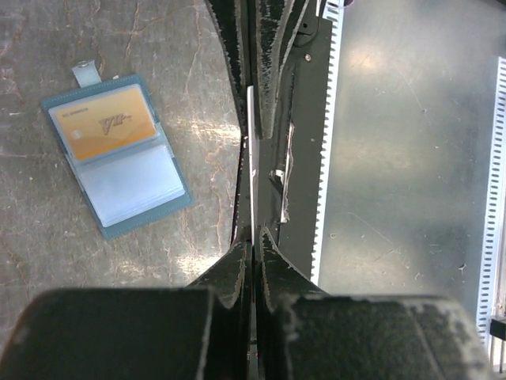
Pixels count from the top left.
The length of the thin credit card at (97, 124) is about 9 cm.
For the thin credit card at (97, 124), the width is 6 cm.
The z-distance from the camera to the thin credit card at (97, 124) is 33 cm.
